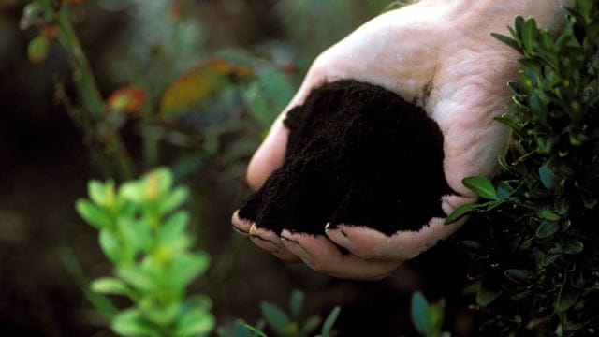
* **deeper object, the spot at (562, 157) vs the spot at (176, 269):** The spot at (562, 157).
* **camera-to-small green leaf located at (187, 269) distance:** 456 millimetres.
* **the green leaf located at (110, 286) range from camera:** 485 millimetres.
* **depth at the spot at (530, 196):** 610 millimetres.
